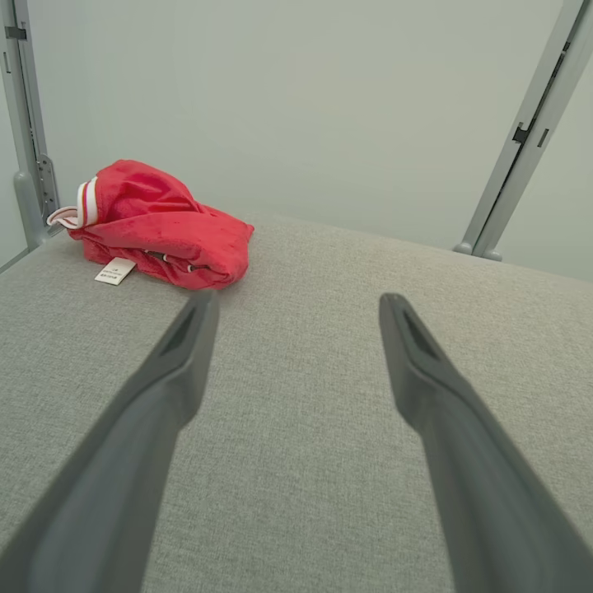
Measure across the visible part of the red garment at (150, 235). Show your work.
Real size ~ 9.0 cm
Edges: (137, 267), (175, 179)
Size in pixels = sqrt((175 - 137)**2 + (267 - 179)**2) = 96 px
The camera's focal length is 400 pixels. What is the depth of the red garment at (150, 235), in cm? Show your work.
Depth = focal length * real size / size in pixels = 400 * 9.0 / 96 = 37.5 cm
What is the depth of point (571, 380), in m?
0.336
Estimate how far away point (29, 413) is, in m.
0.249
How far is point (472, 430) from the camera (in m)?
0.066
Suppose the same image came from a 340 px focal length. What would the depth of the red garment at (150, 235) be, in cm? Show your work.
Depth = focal length * real size / size in pixels = 340 * 9.0 / 96 = 31.9 cm
